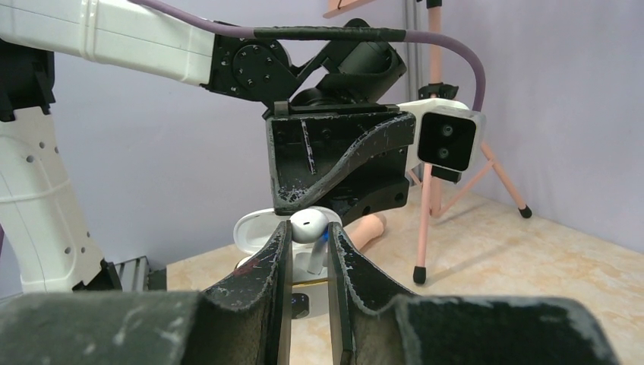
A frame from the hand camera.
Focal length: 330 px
The scene depth at the spot at (124, 246) is 69 cm.
The 3D distance between the spot at (62, 71) and the spot at (627, 147) comes to 94 cm.
Seen from the camera, the spot at (62, 71) lies at a depth of 56 cm.
Of the pair the spot at (204, 143) and the spot at (580, 174), the one farther out is the spot at (204, 143).
The distance between the camera and the spot at (554, 211) comes out to 63 cm.
The camera is separated from the spot at (557, 92) by 58 cm.
Between the spot at (557, 92) and the spot at (124, 246), the distance is 89 cm.
